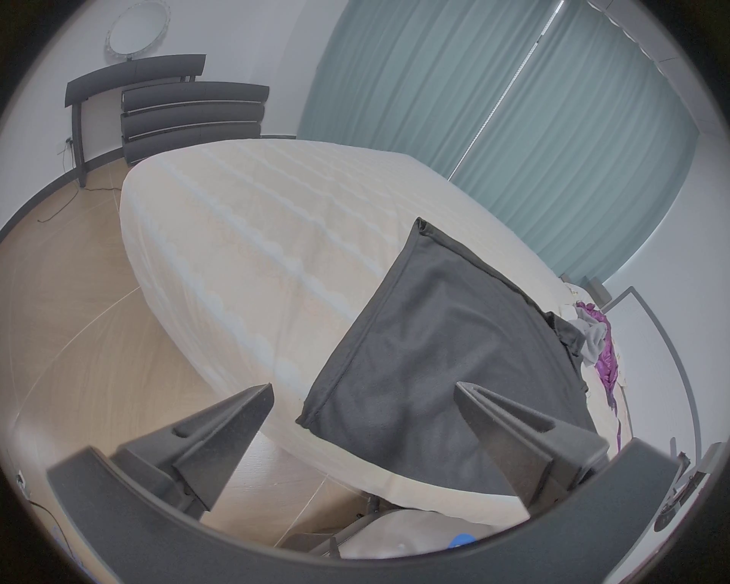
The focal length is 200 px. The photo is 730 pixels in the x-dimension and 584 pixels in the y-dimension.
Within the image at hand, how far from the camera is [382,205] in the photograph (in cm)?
35.7

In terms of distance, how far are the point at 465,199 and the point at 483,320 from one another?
95.6 centimetres

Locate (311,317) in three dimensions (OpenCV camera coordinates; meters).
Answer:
(-0.044, 0.021, 0.161)

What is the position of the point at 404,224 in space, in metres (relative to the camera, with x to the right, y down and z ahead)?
(0.071, -0.121, 0.340)

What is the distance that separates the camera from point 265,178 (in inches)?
10.38

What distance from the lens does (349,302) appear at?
186 millimetres

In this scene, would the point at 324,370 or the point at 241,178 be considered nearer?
the point at 324,370

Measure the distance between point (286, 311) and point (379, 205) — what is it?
0.28 meters

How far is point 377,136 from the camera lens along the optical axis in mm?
1463

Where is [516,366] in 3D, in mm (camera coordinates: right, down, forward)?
(209, 102, 222)

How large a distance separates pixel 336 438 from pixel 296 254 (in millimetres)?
166

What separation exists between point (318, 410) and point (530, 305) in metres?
0.51

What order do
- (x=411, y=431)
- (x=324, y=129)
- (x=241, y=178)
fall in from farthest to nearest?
(x=324, y=129) → (x=241, y=178) → (x=411, y=431)

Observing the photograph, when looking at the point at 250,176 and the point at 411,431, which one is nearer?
the point at 411,431

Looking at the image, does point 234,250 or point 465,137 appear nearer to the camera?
point 234,250

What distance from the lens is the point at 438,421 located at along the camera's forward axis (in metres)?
0.14

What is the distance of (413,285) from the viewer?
0.738 ft

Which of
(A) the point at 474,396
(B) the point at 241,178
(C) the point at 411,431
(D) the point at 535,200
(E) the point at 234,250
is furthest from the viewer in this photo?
(D) the point at 535,200

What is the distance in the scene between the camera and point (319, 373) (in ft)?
0.44

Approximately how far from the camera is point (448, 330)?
20.6 centimetres

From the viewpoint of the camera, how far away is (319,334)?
6.14 inches

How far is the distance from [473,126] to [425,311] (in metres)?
1.71

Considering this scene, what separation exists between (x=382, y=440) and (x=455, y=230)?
0.48 metres
